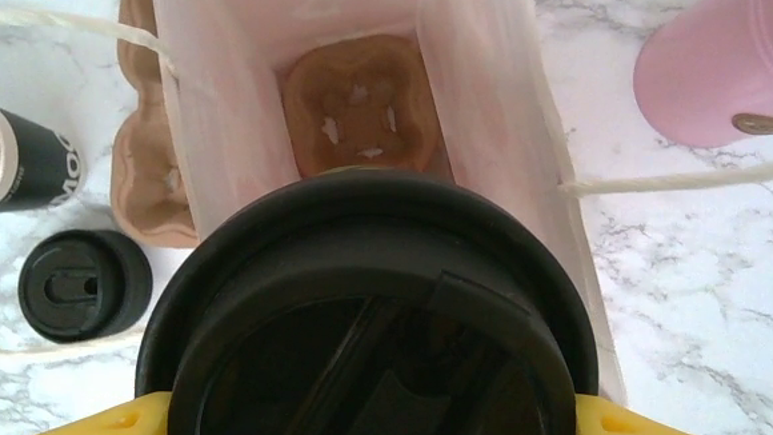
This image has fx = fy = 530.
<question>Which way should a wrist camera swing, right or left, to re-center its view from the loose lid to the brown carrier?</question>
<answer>Right</answer>
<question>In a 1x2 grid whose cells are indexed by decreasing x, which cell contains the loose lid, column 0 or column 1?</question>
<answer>Column 1</answer>
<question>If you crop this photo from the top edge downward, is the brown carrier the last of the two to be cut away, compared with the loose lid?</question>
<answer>No</answer>
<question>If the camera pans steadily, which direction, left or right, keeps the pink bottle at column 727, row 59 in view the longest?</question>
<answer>Right</answer>
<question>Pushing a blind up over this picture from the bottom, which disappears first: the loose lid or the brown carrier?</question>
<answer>The loose lid</answer>
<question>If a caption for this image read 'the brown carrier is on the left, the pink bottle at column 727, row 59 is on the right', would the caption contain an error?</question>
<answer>No</answer>
